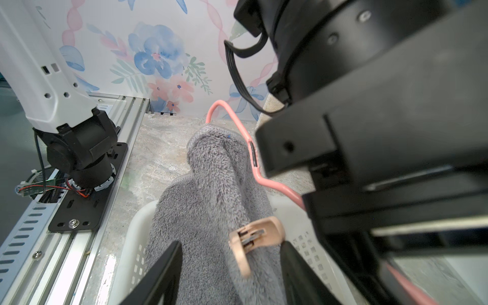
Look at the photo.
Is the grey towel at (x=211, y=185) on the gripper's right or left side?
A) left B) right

A) left

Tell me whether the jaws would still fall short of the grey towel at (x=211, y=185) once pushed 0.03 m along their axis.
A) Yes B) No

A) Yes

